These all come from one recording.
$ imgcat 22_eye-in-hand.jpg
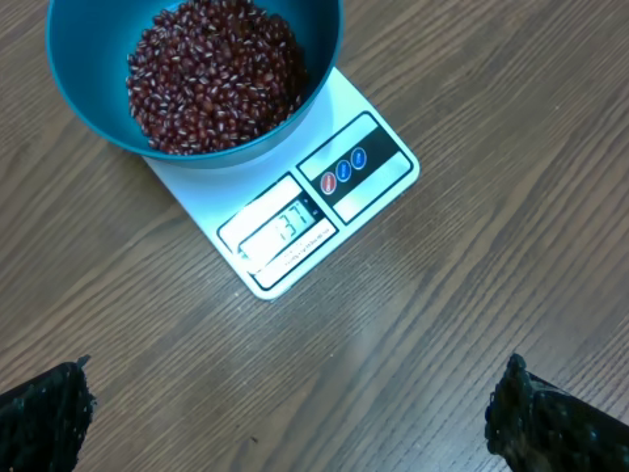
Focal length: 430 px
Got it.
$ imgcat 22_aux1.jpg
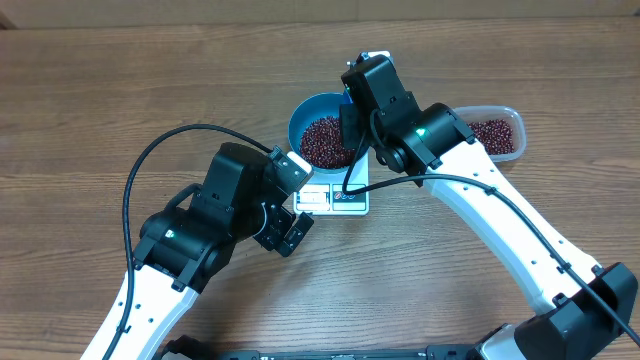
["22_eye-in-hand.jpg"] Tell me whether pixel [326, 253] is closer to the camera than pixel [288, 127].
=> No
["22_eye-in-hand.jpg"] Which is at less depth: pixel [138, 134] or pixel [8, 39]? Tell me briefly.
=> Pretty sure it's pixel [138, 134].
